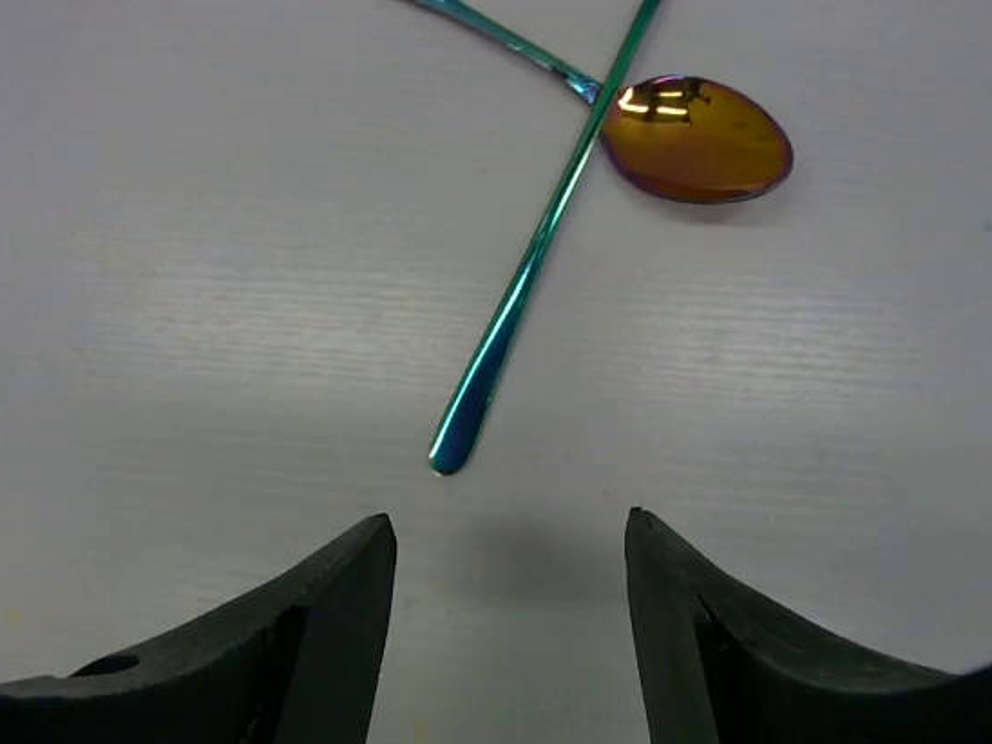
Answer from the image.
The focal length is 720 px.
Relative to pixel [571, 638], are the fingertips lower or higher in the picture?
higher
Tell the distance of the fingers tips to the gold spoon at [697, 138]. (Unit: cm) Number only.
11.7
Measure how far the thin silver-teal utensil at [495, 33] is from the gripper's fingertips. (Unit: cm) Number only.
14.6
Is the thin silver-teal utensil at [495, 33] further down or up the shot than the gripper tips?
up
